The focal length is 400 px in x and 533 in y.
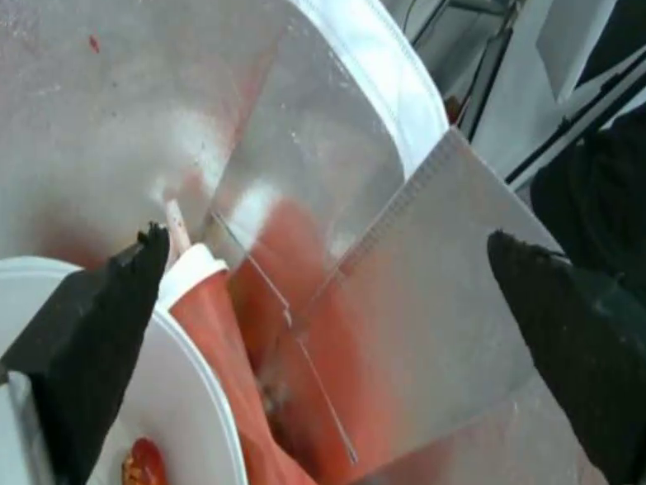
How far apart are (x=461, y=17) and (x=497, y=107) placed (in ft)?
2.872

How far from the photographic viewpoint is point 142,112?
9.76 inches

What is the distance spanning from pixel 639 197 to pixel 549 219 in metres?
0.129

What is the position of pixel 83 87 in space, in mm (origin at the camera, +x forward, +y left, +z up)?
(220, 137, 67)

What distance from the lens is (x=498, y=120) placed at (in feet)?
8.334

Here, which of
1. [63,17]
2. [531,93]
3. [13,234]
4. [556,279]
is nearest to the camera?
[556,279]

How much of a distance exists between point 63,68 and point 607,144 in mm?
742

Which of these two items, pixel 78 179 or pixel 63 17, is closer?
pixel 63 17

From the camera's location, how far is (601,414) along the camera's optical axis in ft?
0.286

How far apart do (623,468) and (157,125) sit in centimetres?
26.1

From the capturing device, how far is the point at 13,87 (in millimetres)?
198

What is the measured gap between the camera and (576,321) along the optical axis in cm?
9.2

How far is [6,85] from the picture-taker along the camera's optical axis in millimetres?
195

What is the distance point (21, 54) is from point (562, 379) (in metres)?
0.248

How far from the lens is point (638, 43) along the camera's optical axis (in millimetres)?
1275

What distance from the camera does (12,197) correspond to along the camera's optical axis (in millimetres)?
228

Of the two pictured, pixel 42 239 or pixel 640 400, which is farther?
pixel 42 239

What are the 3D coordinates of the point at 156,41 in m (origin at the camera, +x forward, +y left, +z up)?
(0.219, 0.094, 0.085)

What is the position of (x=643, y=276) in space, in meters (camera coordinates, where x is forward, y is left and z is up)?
(0.565, -0.434, -0.034)

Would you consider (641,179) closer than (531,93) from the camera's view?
Yes

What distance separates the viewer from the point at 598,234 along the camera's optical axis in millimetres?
612

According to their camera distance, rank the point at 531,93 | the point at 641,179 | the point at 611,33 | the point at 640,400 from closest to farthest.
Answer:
the point at 640,400 < the point at 641,179 < the point at 611,33 < the point at 531,93

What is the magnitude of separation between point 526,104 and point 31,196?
8.743 ft
